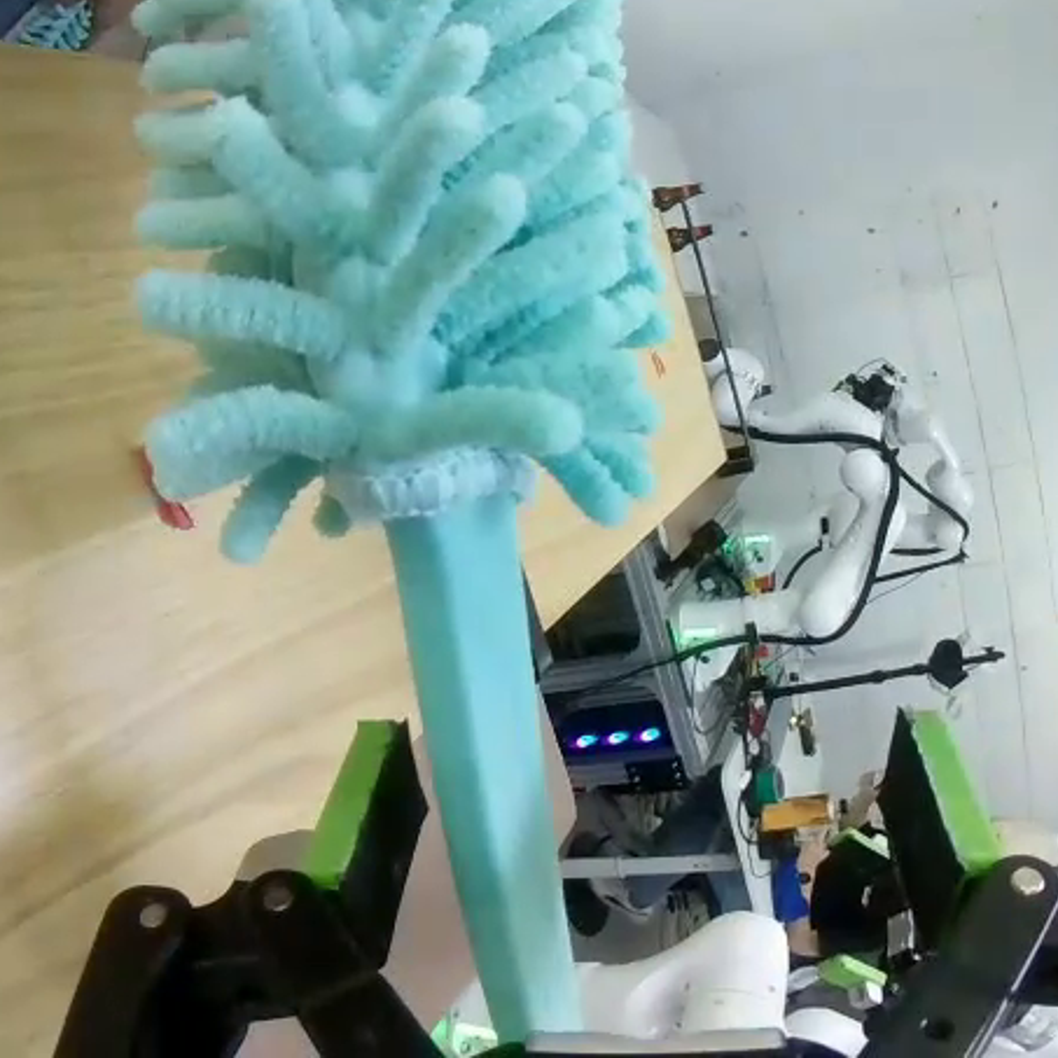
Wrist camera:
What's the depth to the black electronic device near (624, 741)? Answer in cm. approx. 226.9 cm
